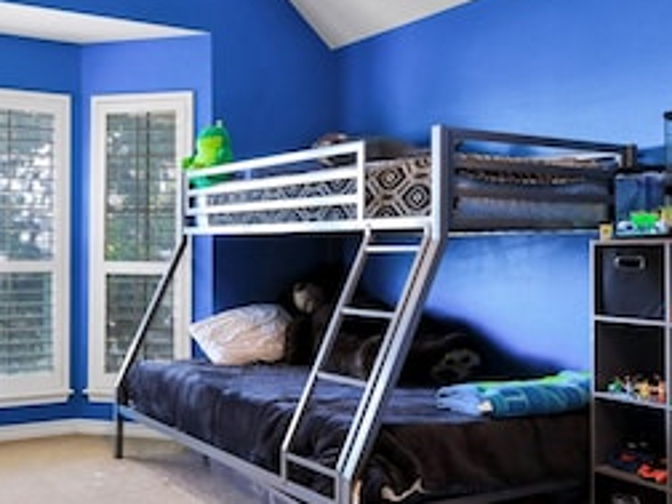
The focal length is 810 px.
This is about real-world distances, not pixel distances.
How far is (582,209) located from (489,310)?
0.96 m

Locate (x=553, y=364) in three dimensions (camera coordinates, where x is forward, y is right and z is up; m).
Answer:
(3.88, 0.94, -0.50)

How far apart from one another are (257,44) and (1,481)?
113 inches

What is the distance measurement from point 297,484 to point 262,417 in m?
0.32

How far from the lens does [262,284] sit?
4834mm

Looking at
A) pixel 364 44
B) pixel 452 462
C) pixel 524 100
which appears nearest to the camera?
pixel 452 462

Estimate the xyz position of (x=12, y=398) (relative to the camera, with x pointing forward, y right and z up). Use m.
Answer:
(4.47, -1.89, -0.86)

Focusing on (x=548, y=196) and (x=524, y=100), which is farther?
(x=524, y=100)

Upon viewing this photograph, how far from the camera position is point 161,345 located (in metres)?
4.80

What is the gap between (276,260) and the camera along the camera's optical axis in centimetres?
488

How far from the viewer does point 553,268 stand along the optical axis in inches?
154

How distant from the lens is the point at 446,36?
4467 mm

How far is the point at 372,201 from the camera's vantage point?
3336 mm

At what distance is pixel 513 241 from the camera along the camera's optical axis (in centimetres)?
410

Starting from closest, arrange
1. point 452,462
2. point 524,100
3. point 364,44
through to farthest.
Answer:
point 452,462 < point 524,100 < point 364,44

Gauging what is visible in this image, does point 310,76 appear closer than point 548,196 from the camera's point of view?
No

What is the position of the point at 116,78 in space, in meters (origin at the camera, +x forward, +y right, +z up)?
(4.71, -1.33, 1.05)

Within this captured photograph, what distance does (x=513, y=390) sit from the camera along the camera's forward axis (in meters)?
3.22

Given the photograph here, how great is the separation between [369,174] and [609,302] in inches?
40.3

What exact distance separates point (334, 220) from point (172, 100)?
176 centimetres

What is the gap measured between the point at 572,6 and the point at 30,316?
3.27 meters

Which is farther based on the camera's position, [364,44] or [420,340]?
[364,44]

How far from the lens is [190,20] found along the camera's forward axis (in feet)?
15.0
